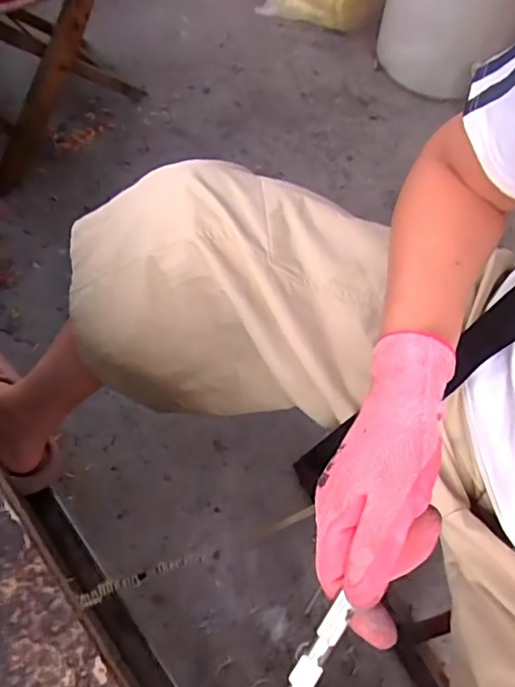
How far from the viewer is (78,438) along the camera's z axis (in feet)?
2.98

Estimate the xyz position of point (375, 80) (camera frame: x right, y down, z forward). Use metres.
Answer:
(0.287, -0.642, 1.353)

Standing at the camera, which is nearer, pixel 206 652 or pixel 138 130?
pixel 206 652

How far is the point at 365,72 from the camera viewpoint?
4.418 feet

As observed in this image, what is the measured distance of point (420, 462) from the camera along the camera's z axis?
29.5cm

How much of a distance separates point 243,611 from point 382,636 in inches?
22.46

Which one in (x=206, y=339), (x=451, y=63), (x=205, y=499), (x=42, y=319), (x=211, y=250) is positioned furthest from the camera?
(x=451, y=63)

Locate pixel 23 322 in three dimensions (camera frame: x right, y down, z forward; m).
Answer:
(-0.424, -0.039, 1.006)

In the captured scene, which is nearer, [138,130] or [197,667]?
[197,667]

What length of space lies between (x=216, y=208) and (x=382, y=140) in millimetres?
868

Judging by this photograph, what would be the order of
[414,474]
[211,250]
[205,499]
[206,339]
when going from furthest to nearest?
[205,499], [206,339], [211,250], [414,474]

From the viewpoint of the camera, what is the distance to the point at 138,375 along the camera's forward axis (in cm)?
63.6

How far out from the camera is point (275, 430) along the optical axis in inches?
36.95

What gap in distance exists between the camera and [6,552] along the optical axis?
339mm

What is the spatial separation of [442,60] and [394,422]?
112.4cm

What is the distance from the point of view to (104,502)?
88.2 cm

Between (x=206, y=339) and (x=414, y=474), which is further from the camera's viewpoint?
(x=206, y=339)

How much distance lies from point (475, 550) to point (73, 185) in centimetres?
96.3

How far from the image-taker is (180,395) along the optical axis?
67.5 centimetres

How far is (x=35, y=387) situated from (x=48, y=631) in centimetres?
37.5

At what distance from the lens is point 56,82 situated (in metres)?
1.03

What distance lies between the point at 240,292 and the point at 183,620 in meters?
0.54

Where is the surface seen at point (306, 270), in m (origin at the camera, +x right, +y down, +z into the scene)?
(0.044, -0.066, 0.505)
